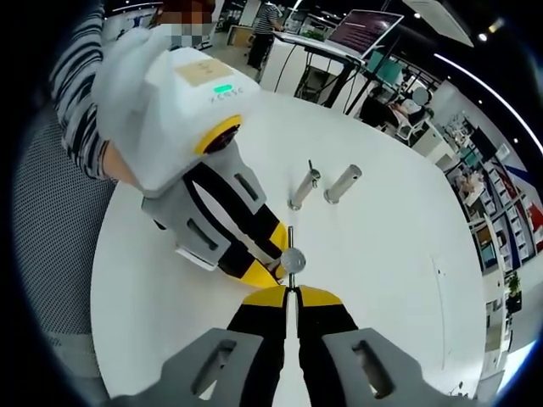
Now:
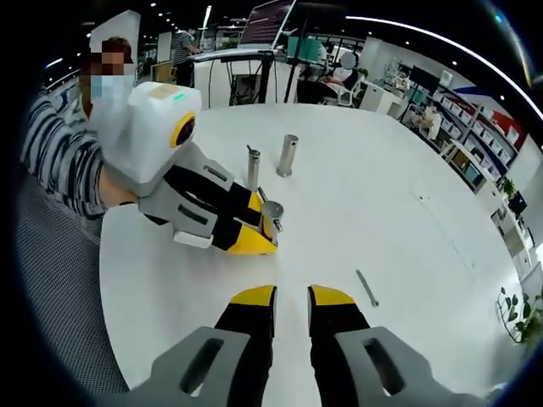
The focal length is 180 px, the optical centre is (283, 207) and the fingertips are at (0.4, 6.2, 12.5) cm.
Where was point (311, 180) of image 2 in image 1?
[353, 218]
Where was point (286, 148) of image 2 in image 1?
[345, 178]
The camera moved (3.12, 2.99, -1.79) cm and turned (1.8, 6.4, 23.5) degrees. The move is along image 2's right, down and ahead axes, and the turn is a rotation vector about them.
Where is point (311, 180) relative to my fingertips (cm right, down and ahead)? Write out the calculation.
Same point in image 1: (353, 218)
Lens distortion: too large to triangulate
Depth: about 28.7 cm
Right of the camera: about 4.6 cm
Down from the camera: about -4.4 cm
From the fingertips = (right, down, depth) - fingertips = (4.6, -4.4, 28.7) - (0.4, 6.2, 12.5) = (4.2, -10.6, 16.2) cm
Between the fingers? no
